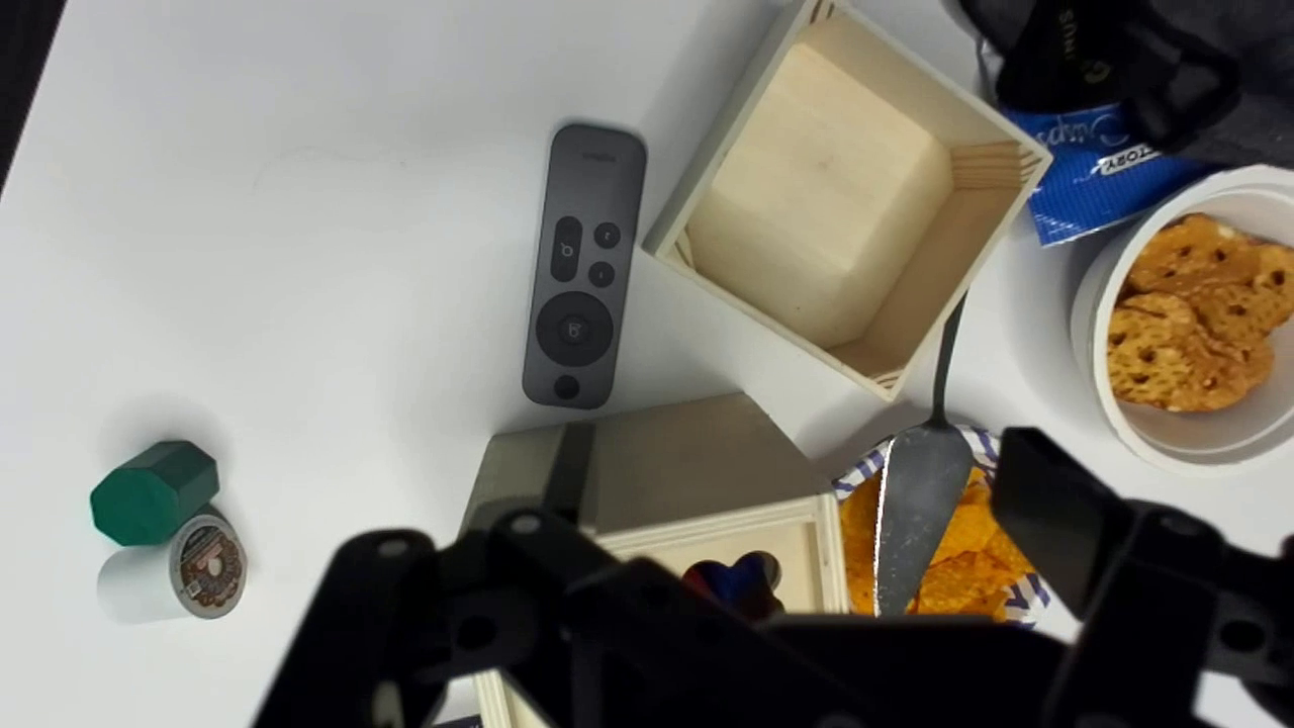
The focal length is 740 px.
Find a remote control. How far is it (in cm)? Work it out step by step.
Location: (587, 267)
Edge pixels: (565, 408), (602, 125)
Apparent size = √((602 − 565)² + (408 − 125)²) = 285 px
True size ≈ 14.2 cm
Distance = focal length × true size / apparent size = 740 × 14.2 / 285 = 36.9 cm
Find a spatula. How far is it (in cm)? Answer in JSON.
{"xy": [922, 485], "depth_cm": 38.2}
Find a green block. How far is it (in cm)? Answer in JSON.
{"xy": [151, 495], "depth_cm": 33.5}
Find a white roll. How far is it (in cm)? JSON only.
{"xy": [166, 581], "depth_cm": 33.8}
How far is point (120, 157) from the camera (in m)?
0.34
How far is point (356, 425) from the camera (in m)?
0.38
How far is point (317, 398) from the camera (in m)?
0.38
